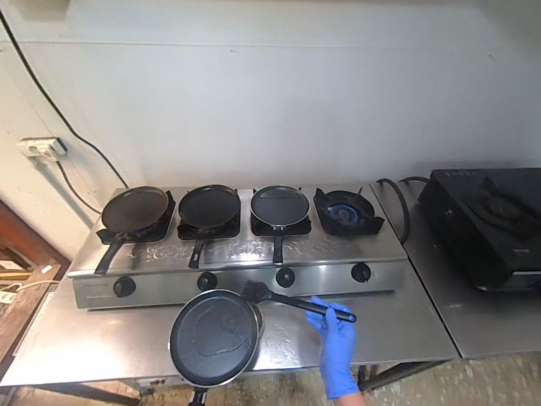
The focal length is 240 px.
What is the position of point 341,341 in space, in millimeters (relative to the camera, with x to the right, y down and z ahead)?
(128, 251, 429)

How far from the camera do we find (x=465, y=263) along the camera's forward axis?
2.508ft

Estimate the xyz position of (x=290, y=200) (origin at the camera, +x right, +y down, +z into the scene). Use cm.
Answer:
(6.3, -0.8, 75.1)

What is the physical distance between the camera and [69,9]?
0.660m

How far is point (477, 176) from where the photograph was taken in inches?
31.49

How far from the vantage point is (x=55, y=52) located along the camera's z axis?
725 millimetres

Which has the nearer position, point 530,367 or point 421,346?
point 421,346

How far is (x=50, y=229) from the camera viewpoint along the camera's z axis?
1.258 metres

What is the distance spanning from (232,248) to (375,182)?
0.772 metres

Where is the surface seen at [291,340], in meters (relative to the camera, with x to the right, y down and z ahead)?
(0.055, 0.359, 0.615)

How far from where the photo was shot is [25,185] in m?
1.069

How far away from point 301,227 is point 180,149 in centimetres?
63.8

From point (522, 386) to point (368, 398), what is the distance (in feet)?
2.780

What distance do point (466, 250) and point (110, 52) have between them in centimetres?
131.5

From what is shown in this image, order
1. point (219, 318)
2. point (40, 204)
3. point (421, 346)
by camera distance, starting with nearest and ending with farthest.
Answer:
1. point (219, 318)
2. point (421, 346)
3. point (40, 204)

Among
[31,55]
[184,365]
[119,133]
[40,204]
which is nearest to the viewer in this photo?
[184,365]

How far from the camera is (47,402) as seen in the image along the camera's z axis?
1051 mm

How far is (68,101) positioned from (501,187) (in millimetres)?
1496

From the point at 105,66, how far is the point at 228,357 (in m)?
0.951

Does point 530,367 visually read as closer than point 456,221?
No

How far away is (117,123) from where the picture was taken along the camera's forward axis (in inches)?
35.18

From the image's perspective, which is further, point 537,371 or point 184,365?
point 537,371

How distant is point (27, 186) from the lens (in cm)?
107.0
